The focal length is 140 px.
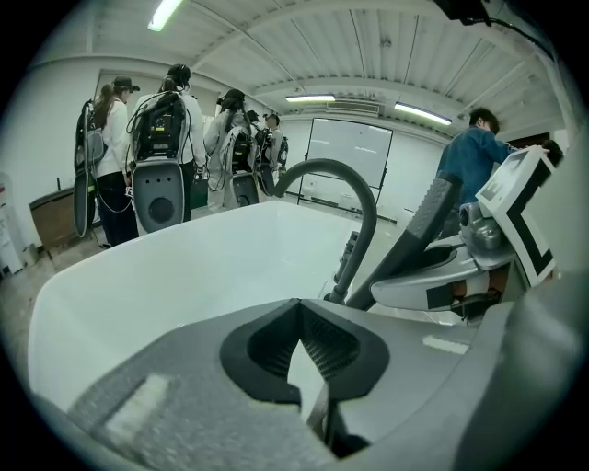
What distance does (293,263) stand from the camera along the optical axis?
42.25 inches

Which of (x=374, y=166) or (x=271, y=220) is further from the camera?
(x=374, y=166)

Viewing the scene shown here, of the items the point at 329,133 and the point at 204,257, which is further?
the point at 329,133

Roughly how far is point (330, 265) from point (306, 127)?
406.1 centimetres

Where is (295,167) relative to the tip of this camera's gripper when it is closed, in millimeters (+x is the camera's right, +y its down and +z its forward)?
(-10, -171, 128)

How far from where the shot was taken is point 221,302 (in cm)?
66.4

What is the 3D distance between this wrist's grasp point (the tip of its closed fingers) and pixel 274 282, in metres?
0.835

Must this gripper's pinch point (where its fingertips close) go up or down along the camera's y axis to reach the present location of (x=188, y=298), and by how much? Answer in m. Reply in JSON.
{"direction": "down", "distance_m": 0.271}

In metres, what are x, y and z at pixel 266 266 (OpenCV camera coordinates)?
(-0.220, 0.242, 0.975)

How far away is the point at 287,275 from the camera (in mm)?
957

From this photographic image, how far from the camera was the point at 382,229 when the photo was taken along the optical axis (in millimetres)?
2620

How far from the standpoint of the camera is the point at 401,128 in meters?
2.350

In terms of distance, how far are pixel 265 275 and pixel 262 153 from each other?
1486mm

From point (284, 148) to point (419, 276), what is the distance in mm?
2405

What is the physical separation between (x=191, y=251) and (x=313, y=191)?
3.653m

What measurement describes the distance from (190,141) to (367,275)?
1854 mm

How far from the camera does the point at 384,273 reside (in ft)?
0.415

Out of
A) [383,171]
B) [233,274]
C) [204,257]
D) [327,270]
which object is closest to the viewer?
[204,257]

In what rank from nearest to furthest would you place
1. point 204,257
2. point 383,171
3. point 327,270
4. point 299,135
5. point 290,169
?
1. point 290,169
2. point 204,257
3. point 327,270
4. point 383,171
5. point 299,135

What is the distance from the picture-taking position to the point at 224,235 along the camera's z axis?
0.721 meters

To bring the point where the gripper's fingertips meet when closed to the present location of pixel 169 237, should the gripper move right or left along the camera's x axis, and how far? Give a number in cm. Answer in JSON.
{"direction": "left", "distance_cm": 55.6}

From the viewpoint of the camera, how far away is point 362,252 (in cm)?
22.8

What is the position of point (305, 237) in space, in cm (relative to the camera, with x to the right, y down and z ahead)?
(6.2, 3.7, 104.6)

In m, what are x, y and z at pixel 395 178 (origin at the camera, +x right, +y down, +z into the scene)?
(2.468, -1.360, 2.942)

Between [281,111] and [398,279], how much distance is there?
5.120 m

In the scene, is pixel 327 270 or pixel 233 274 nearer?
pixel 233 274

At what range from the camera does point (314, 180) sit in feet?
12.298
